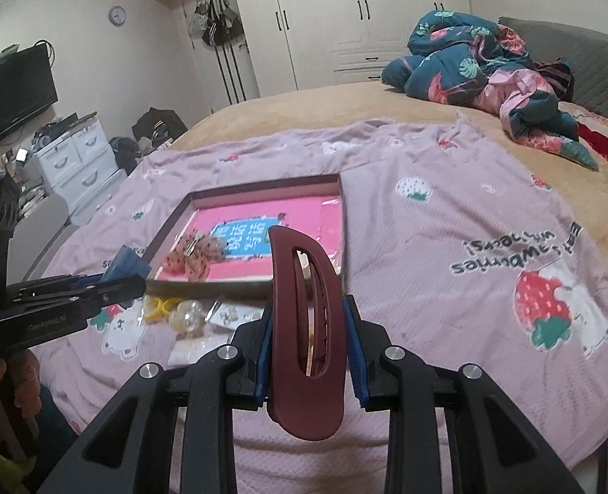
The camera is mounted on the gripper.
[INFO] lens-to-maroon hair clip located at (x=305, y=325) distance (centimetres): 10
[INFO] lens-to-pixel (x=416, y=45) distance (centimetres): 94
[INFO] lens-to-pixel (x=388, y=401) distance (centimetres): 6
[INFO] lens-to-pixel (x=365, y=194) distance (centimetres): 41
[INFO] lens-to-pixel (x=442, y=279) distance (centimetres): 27
